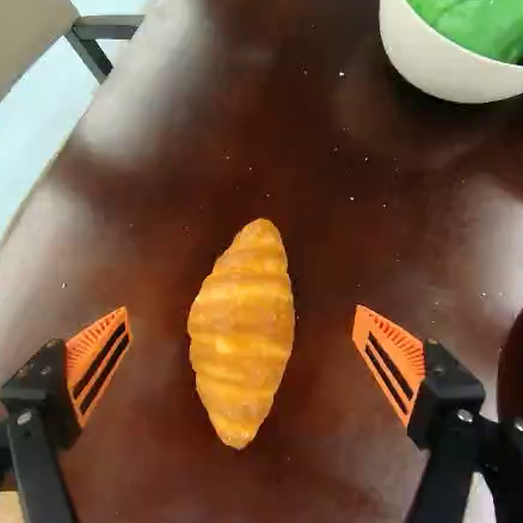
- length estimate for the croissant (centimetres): 12.6
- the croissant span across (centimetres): 6.3
